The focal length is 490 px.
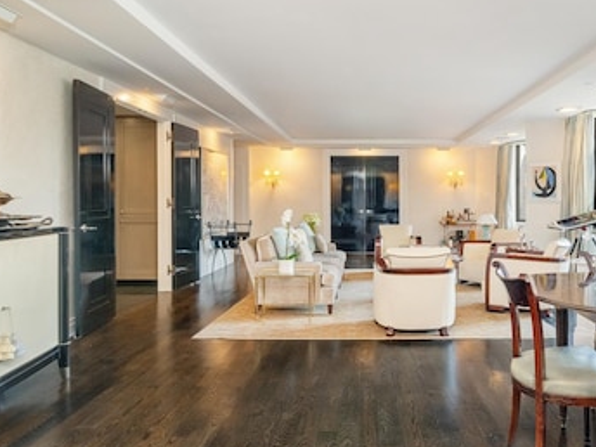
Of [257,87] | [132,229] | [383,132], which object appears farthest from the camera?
[383,132]

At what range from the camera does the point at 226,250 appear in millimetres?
10417

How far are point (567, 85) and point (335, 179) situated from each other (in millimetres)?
7695

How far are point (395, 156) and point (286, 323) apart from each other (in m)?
8.09

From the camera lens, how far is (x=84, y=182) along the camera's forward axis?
5.09m

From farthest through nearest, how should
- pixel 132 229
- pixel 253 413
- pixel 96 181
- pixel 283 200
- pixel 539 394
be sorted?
pixel 283 200 → pixel 132 229 → pixel 96 181 → pixel 253 413 → pixel 539 394

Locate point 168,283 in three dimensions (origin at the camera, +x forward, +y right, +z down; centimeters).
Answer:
(738, -179, 84)

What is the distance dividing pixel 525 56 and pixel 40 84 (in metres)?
4.63

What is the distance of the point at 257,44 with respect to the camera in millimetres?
4682

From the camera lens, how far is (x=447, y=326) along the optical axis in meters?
4.67

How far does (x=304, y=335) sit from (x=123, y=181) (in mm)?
4613

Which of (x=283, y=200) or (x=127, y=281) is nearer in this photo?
(x=127, y=281)

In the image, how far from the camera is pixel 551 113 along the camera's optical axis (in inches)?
276

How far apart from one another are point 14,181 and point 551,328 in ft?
16.9

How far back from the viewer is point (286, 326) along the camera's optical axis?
204 inches

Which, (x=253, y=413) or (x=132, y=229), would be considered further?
(x=132, y=229)

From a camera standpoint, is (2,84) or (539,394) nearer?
(539,394)

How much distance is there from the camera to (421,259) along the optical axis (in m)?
4.71

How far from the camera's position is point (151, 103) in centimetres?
673

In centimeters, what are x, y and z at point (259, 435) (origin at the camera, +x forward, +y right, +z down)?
(282, -20, 117)

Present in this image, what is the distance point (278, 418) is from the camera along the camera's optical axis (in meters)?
3.02

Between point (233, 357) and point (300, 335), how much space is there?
81cm

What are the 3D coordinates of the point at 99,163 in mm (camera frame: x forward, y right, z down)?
(5358, -1997, -629)
